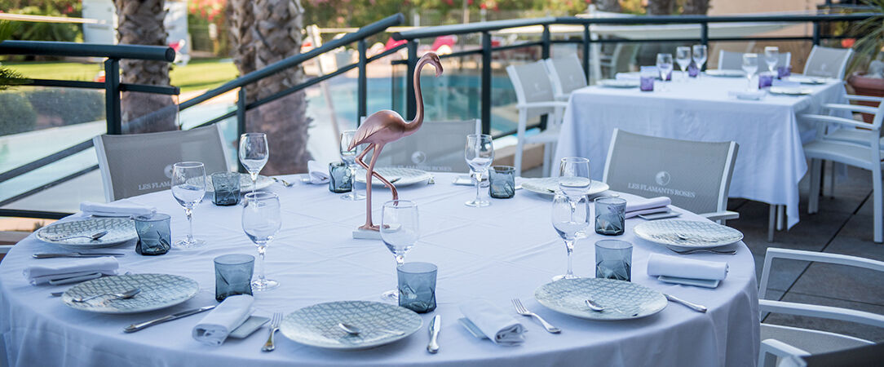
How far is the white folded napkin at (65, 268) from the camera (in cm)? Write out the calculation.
Edge pixels: (23, 276), (118, 262)
Real size across the line of sight ≈ 20.7 cm
Apparent size = √((118 - 23)² + (276 - 262)²) = 96 px
Focal length ≈ 830 px
Depth = focal length × real size / apparent size = 830 × 20.7 / 96 = 179.0 cm
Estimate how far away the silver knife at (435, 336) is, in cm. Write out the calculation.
Edge pixels: (437, 314), (432, 353)
Real size across the line of sight ≈ 7.2 cm
Apparent size = √((437 - 432)² + (353 - 314)²) = 39 px
Depth = focal length × real size / apparent size = 830 × 7.2 / 39 = 153.2 cm
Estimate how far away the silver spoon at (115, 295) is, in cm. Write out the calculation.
Edge pixels: (71, 302), (140, 291)
Real size across the line of sight ≈ 14.0 cm
Apparent size = √((140 - 71)² + (302 - 291)²) = 70 px
Depth = focal length × real size / apparent size = 830 × 14.0 / 70 = 166.0 cm
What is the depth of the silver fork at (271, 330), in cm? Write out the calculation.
Edge pixels: (278, 312), (267, 352)
Real size across the line of sight ≈ 7.6 cm
Apparent size = √((278 - 267)² + (352 - 312)²) = 41 px
Depth = focal length × real size / apparent size = 830 × 7.6 / 41 = 153.9 cm
